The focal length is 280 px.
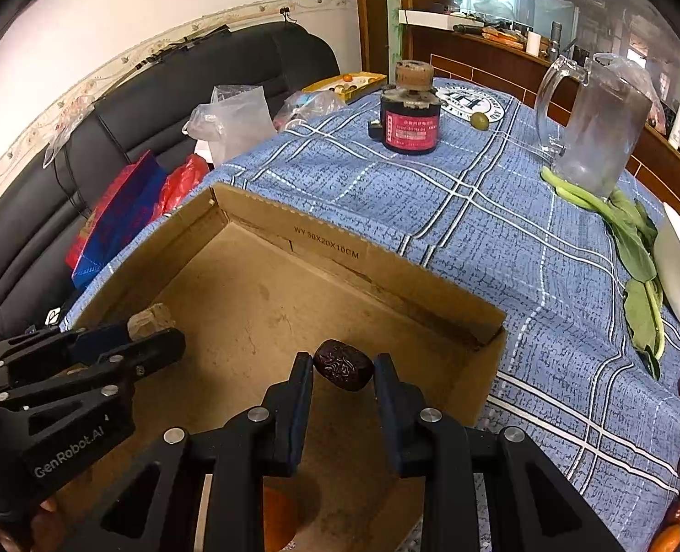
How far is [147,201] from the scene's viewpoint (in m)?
0.510

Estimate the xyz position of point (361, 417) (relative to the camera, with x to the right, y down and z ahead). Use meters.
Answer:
(0.010, 0.067, 0.121)

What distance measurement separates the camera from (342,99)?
2.480 ft

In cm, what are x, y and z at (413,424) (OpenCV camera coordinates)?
(2.1, 4.3, 7.1)

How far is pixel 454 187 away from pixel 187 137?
2.893 feet

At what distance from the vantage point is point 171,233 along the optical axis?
169mm

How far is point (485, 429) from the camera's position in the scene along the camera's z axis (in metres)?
0.112

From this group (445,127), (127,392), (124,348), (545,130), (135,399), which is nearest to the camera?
(127,392)

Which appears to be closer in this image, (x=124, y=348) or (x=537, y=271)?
(x=124, y=348)

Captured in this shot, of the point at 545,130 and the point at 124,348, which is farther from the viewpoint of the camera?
the point at 545,130

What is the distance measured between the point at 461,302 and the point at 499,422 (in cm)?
6.9

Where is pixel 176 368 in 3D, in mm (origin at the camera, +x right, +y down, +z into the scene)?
(-97, 54, 139)

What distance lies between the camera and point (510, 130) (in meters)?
0.277

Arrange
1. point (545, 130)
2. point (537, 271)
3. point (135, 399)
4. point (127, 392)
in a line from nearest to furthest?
point (127, 392), point (135, 399), point (537, 271), point (545, 130)

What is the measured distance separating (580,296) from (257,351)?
216mm

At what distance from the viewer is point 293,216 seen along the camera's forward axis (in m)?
0.151

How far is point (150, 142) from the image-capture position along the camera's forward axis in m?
0.670

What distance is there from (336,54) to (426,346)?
4.532 feet

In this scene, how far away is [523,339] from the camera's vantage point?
0.446 feet

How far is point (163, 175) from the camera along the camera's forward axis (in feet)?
1.740

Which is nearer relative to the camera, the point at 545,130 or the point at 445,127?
the point at 545,130

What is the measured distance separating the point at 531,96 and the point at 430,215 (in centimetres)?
74.9

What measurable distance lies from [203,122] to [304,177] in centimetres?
44.9
